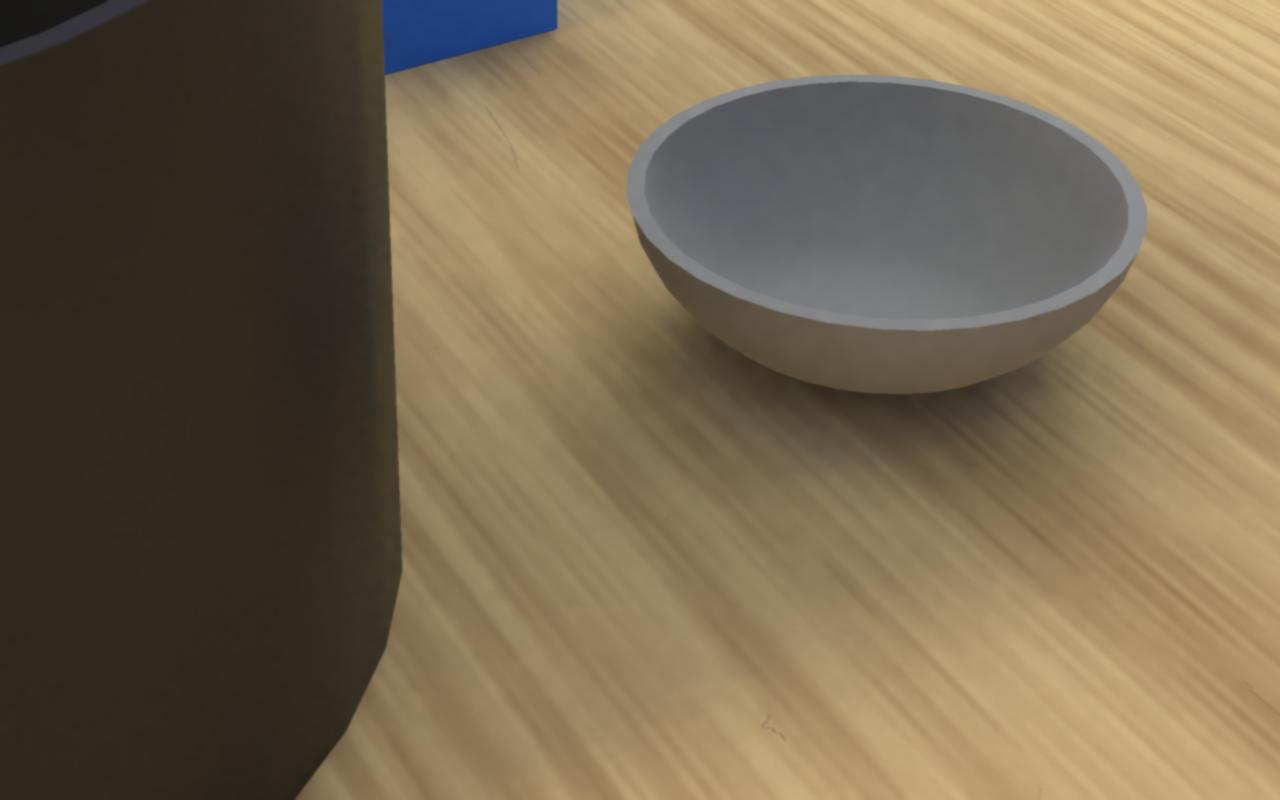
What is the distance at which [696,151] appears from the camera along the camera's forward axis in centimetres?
36.0

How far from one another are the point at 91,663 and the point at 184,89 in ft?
0.21

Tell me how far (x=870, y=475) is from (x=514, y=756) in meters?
0.08

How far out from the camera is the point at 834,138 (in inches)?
14.67

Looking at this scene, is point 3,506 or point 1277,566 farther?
point 1277,566

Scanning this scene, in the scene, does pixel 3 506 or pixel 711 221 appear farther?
pixel 711 221

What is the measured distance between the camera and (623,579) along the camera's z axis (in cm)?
29.5

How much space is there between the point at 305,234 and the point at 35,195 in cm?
4.4

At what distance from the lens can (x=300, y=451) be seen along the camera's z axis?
23.4cm

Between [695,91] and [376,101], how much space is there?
0.621 ft

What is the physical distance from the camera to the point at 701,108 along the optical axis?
0.36m

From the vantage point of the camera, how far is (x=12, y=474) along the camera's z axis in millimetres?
193

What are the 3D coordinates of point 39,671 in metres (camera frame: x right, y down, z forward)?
(-0.062, 0.028, 0.208)

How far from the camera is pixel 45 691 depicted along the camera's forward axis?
210 millimetres

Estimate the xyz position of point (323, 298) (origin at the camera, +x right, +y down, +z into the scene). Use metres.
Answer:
(-0.036, -0.012, 0.230)

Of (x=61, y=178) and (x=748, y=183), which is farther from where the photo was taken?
(x=748, y=183)

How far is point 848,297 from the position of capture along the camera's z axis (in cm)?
35.2
